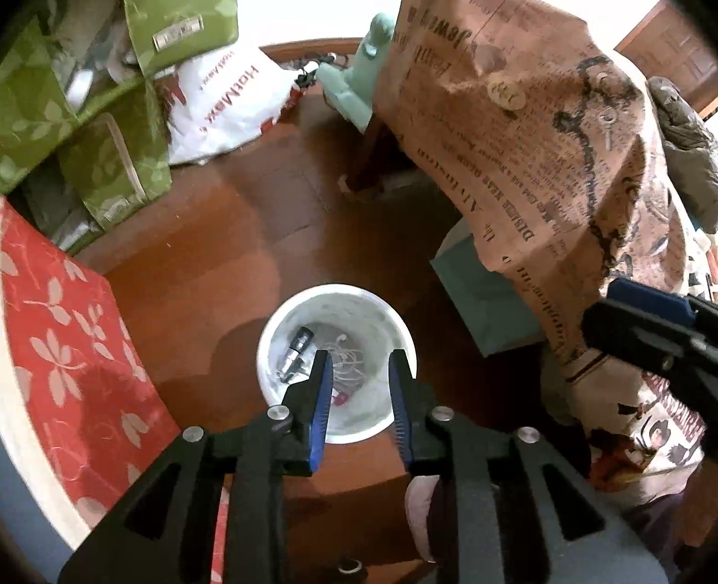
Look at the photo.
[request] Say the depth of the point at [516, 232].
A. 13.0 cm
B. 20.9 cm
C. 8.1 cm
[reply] B
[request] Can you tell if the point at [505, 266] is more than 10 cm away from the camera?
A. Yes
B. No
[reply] A
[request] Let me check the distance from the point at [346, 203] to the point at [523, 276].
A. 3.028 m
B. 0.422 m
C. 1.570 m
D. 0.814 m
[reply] B
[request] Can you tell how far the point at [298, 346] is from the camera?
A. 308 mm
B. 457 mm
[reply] B
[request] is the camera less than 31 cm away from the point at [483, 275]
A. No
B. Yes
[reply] A
